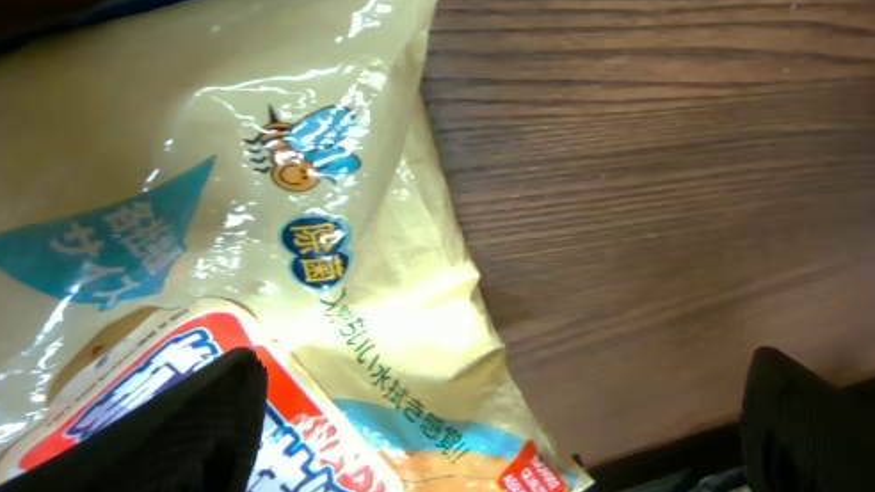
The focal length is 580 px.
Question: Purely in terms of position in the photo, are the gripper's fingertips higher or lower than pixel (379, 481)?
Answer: The gripper's fingertips are higher in the photo.

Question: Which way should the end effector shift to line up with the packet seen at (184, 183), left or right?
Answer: The packet seen at (184, 183)? left.

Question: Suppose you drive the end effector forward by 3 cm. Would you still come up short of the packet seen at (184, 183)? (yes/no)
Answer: no

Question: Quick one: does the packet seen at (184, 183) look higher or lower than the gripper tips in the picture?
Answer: In the picture, the packet seen at (184, 183) appears higher than the gripper tips.

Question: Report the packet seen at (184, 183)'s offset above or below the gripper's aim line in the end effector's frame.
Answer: Shift 2.8 cm up.

